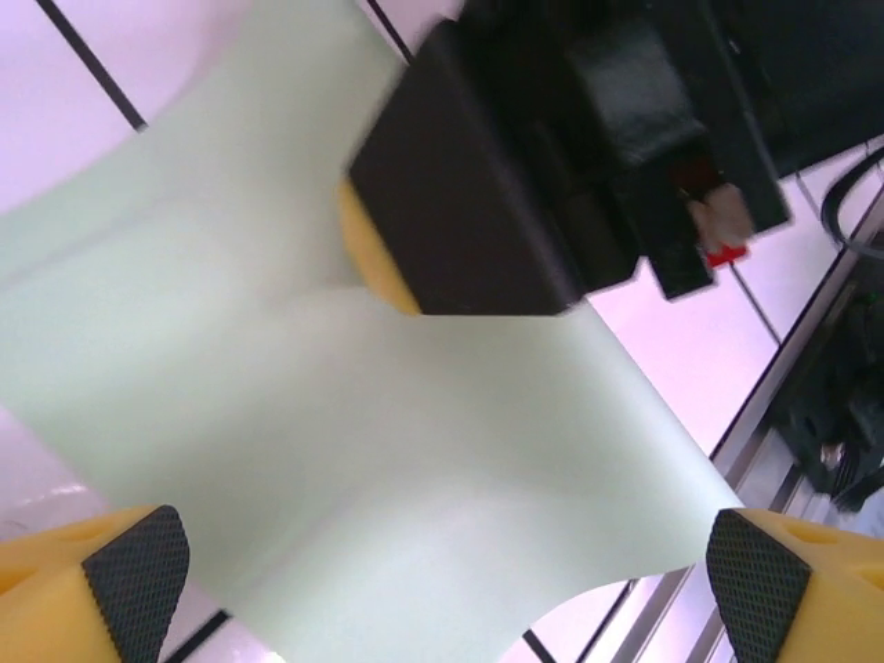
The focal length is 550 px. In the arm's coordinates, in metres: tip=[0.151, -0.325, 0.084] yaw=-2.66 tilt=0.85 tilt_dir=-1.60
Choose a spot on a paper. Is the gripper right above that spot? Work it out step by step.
Paper: pixel (397, 486)
Going straight down, the gripper lands at: (319, 509)
Error right in the picture ≈ 0.024 m
Error up in the picture ≈ 0.007 m
Picture right, in the arm's axes = (cos(yaw), sin(yaw)) = (cos(-2.66), sin(-2.66)) = (-0.886, -0.463)
Picture up, in the arm's axes = (-sin(yaw), cos(yaw)) = (0.463, -0.886)
Move = error right × picture right + error up × picture up = 0.024 × (-0.886, -0.463) + 0.007 × (0.463, -0.886) = (-0.018, -0.017) m
Goal = tip + move = (0.151, -0.325) + (-0.018, -0.017) = (0.133, -0.342) m
Distance to move = √((-0.018)² + (-0.017)²) = 0.025 m
Lined up (within 0.02 m)? 0.025 ≥ 0.02, so no
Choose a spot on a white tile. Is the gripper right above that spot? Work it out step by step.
White tile: pixel (60, 118)
Going straight down, the gripper lands at: (319, 509)
Error right in the picture ≈ -0.079 m
Error up in the picture ≈ 0.103 m
Picture right, in the arm's axes = (cos(yaw), sin(yaw)) = (cos(-2.66), sin(-2.66)) = (-0.886, -0.463)
Picture up, in the arm's axes = (-sin(yaw), cos(yaw)) = (0.463, -0.886)
Move = error right × picture right + error up × picture up = -0.079 × (-0.886, -0.463) + 0.103 × (0.463, -0.886) = (0.118, -0.055) m
Goal = tip + move = (0.151, -0.325) + (0.118, -0.055) = (0.269, -0.380) m
Distance to move = √(0.118² + (-0.055)²) = 0.130 m
Lined up (within 0.02 m)? 0.130 ≥ 0.02, so no
